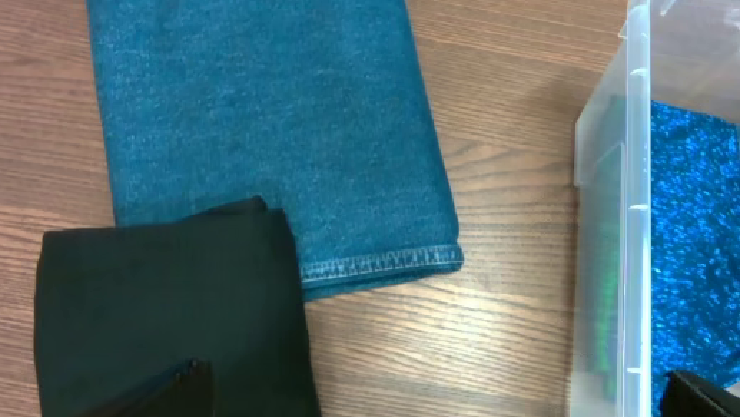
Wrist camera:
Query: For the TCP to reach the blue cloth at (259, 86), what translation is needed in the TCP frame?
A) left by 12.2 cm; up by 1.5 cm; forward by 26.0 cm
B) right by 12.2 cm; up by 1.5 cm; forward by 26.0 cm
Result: A) left by 12.2 cm; up by 1.5 cm; forward by 26.0 cm
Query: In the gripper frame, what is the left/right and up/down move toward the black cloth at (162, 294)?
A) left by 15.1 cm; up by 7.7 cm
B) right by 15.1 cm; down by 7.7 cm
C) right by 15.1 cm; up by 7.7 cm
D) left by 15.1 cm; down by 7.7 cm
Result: D) left by 15.1 cm; down by 7.7 cm
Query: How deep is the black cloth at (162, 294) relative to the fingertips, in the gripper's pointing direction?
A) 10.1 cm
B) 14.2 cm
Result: B) 14.2 cm
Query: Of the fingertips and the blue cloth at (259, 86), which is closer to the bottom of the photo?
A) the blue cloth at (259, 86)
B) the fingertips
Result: B) the fingertips
